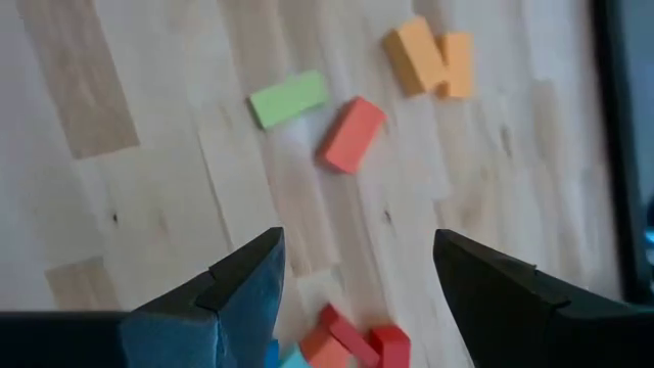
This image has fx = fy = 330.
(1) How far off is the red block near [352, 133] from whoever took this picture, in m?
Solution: About 0.273m from the camera.
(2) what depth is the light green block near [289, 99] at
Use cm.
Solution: Estimated at 27.1cm.
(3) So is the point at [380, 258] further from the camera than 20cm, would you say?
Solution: Yes
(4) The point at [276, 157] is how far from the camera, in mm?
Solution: Somewhere near 286mm.
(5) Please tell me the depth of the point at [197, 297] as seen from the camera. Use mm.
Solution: Close to 62mm.
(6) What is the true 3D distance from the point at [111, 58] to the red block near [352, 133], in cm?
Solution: roughly 19.0cm
